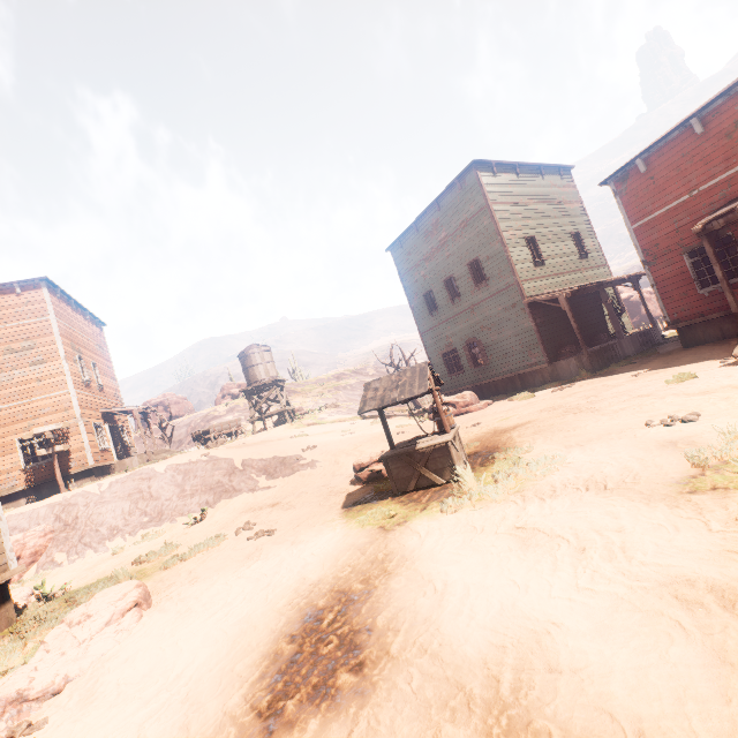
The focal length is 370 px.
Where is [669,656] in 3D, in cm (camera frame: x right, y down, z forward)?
(174, 166, 213)

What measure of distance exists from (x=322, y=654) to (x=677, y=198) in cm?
1657

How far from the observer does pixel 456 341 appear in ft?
70.5

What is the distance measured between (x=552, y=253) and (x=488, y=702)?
20422mm

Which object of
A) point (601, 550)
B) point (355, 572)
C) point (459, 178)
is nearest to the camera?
point (601, 550)

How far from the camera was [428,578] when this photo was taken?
3.89 m

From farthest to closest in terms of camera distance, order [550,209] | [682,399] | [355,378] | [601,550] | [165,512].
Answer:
[355,378] → [550,209] → [165,512] → [682,399] → [601,550]

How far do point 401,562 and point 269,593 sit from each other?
1.82m

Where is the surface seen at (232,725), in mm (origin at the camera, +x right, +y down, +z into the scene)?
(-1026, 2679, 2770)

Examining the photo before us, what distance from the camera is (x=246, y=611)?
456 cm

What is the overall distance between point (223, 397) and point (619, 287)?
5111cm

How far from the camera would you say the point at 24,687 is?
156 inches

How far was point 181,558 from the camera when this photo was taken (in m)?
8.06

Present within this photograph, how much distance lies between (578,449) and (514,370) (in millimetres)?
12995

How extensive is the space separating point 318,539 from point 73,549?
1108cm

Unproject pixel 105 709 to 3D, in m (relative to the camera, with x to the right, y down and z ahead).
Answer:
(-2.50, 3.23, 3.50)

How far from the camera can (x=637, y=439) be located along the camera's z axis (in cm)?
566

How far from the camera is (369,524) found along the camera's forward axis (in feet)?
20.4

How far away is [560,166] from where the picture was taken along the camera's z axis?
20.9m

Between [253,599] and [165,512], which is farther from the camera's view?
[165,512]

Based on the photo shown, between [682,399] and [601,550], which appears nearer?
[601,550]

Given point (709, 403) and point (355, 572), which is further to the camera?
point (709, 403)

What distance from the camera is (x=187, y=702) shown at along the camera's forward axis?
126 inches
